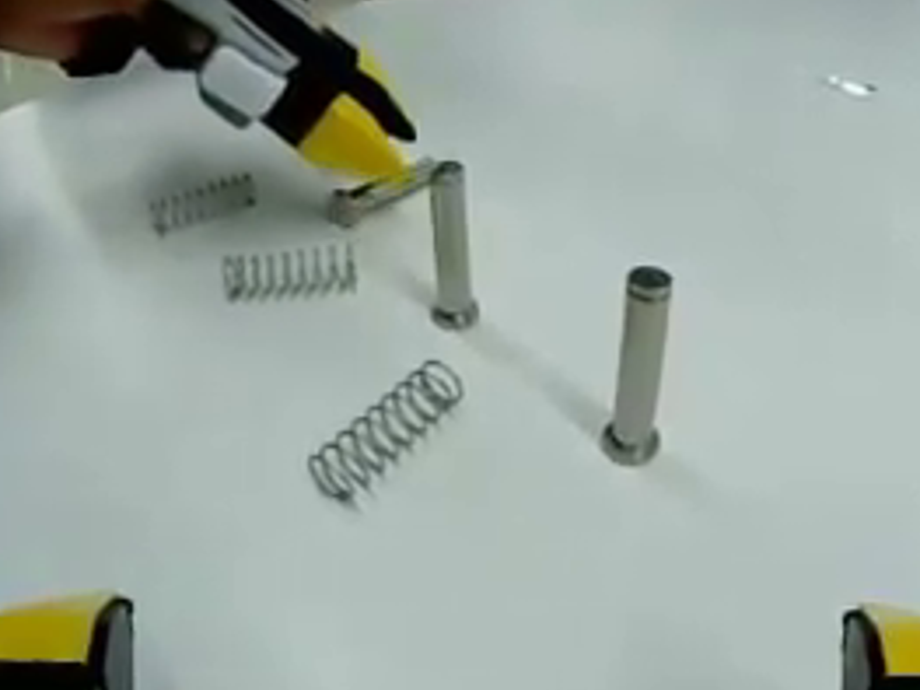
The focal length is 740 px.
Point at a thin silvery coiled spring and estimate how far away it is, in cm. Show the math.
Pixel: (260, 278)
Edges: (225, 281), (354, 266)
Span in the image = sqrt((354 - 225)**2 + (281 - 266)**2) = 130 px
Physical span ~ 5.5 cm
Depth = focal length * physical span / span in the image = 740 * 5.5 / 130 = 31.3 cm
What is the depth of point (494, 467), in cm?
20.8
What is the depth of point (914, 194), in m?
0.341
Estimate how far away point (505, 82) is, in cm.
48.7
